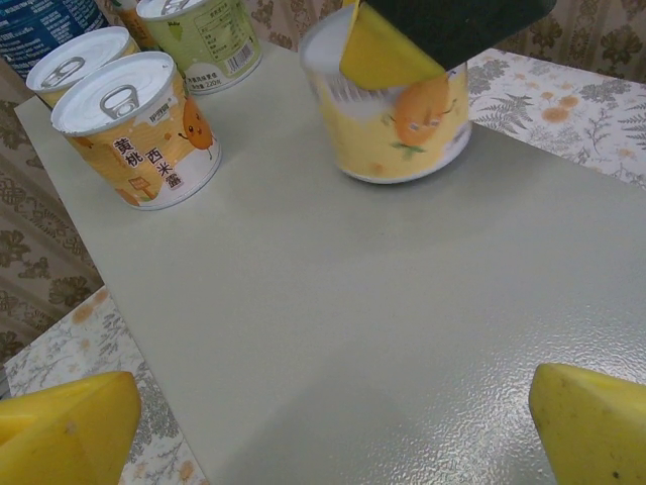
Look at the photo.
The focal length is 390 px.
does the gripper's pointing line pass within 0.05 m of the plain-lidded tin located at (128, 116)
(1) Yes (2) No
2
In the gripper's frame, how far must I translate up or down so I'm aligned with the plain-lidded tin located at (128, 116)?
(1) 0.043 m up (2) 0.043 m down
1
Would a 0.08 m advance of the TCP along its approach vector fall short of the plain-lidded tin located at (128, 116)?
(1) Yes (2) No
1
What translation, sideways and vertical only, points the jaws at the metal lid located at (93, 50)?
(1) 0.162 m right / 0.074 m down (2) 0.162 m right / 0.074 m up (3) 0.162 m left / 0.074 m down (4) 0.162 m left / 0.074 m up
4
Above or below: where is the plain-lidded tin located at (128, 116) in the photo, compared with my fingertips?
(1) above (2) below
1
